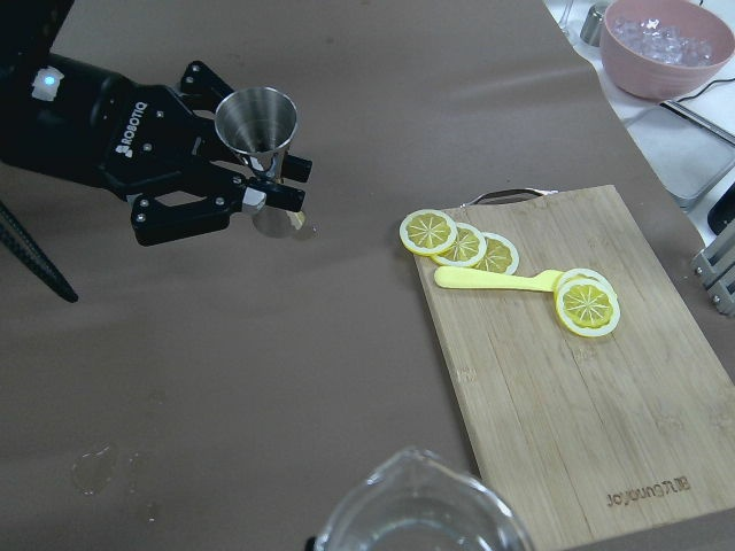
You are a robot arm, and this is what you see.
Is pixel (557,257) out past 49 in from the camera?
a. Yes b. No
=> b
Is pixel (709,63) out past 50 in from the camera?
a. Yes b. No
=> b
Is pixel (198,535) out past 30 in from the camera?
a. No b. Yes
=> a
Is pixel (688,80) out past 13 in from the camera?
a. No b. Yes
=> b
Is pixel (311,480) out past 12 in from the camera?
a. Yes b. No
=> a
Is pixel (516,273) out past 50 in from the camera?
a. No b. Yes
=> a
